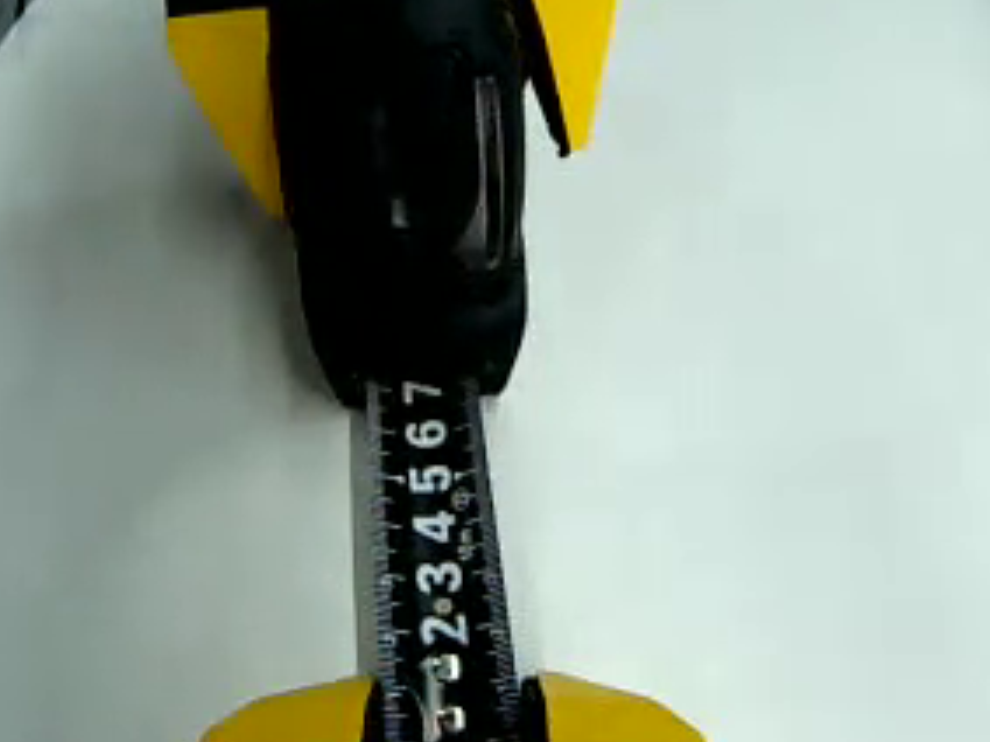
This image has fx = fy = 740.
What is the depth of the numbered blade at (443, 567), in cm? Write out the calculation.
Physical span ≈ 2.2 cm
Endpoints: (374, 571), (497, 565)
Span in the image = sqrt((497 - 374)^2 + (571 - 565)^2) = 123 px
Depth = focal length * physical span / span in the image = 740 * 2.2 / 123 = 13.2 cm
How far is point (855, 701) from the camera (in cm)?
11.9
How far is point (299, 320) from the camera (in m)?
0.18
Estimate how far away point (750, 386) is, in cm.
16.6
